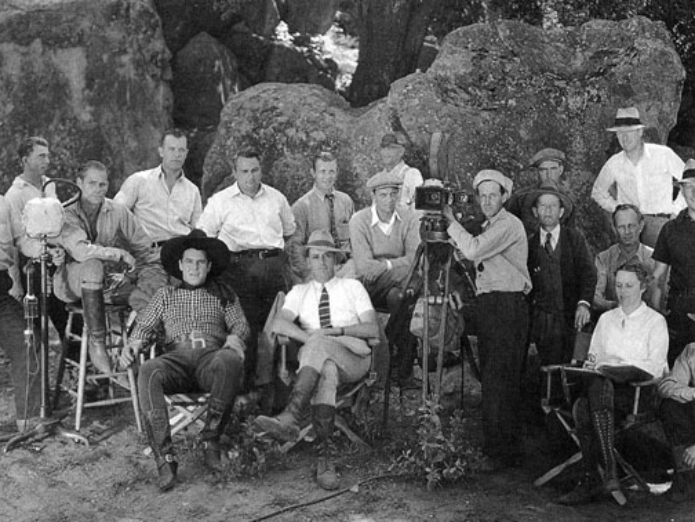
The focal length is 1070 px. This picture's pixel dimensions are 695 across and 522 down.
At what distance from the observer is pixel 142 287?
7209 mm

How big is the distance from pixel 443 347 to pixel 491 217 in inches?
33.4

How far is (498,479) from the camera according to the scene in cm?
641

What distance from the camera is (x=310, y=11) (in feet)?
42.3

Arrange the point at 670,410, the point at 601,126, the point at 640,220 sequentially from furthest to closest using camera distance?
the point at 601,126 > the point at 640,220 > the point at 670,410

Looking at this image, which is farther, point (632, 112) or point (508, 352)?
point (632, 112)

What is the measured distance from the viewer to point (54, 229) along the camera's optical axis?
6706mm

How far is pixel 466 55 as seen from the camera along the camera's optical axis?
30.2ft

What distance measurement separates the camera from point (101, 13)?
10.3m

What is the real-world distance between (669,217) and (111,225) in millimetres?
3939

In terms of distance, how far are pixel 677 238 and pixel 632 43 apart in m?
3.05

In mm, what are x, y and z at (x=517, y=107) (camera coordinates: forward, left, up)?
(9049, -1442, 1302)

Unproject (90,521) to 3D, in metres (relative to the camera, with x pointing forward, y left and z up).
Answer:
(6.11, 1.47, -1.48)

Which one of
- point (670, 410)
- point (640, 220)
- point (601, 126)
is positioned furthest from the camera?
point (601, 126)

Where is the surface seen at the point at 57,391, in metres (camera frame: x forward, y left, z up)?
(7.36, 2.00, -0.90)

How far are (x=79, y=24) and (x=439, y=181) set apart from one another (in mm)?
5191

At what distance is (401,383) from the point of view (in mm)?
7397

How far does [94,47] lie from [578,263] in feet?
18.3

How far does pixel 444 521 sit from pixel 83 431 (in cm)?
261

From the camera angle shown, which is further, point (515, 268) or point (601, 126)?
point (601, 126)

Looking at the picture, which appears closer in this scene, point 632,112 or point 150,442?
point 150,442

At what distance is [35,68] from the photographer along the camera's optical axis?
10113mm

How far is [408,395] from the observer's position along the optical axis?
7604mm
